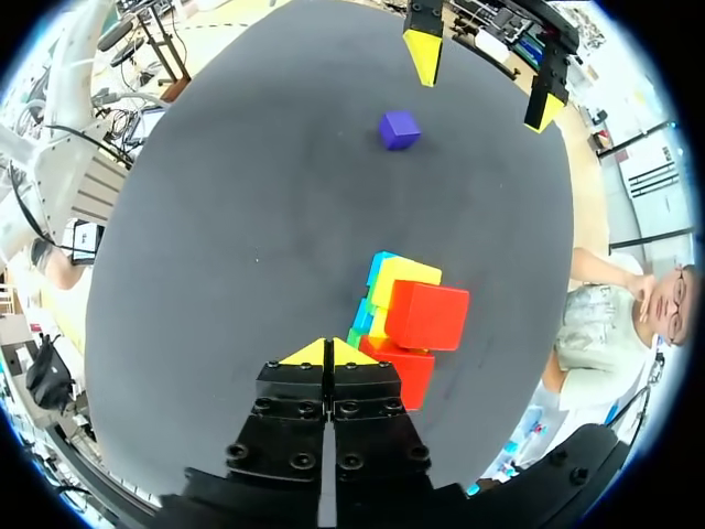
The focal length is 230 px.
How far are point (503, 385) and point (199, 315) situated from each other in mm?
370

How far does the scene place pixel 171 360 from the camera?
0.181m

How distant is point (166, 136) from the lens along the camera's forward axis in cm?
19.9

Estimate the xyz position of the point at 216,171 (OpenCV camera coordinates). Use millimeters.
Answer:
(-123, -87, 203)

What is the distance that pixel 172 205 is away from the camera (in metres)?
0.195

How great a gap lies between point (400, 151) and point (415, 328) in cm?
19.9

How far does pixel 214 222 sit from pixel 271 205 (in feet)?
0.193

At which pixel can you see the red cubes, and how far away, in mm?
(429, 314), 91 mm

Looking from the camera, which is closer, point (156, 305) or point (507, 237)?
point (156, 305)

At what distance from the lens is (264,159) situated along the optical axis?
0.209 m

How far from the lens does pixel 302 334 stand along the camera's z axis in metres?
0.199

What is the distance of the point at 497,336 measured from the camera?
0.218 metres

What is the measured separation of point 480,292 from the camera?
220 mm

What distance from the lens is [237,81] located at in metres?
0.213

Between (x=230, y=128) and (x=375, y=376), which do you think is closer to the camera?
(x=375, y=376)

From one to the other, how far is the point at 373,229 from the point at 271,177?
0.109m

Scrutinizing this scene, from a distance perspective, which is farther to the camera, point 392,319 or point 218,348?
point 218,348

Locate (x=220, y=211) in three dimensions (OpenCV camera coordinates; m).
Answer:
(-0.112, -0.044, 0.200)
